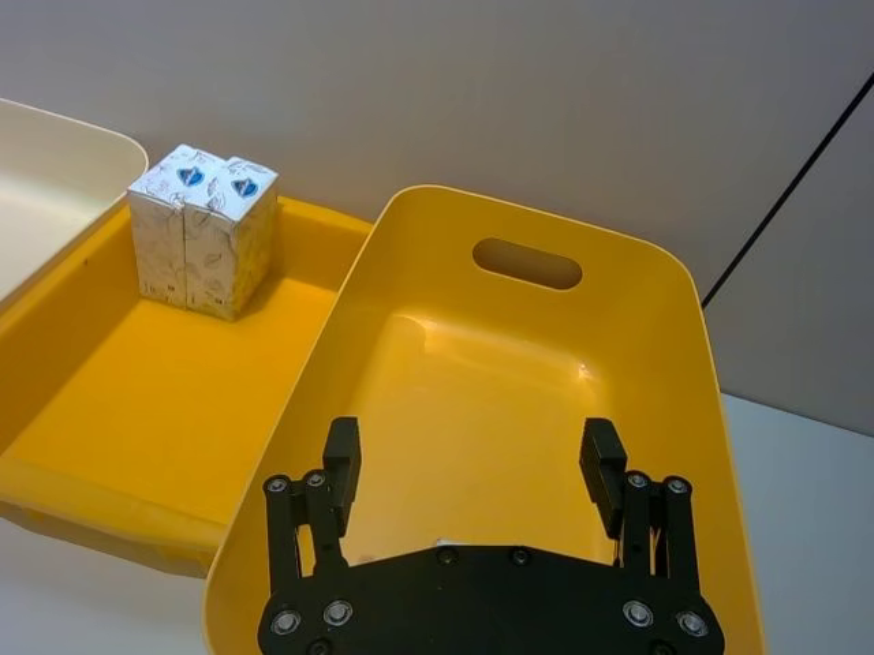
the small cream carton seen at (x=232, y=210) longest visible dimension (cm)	11.3
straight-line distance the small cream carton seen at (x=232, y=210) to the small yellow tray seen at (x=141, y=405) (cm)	13.8
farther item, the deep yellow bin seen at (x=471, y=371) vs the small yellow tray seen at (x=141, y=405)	deep yellow bin
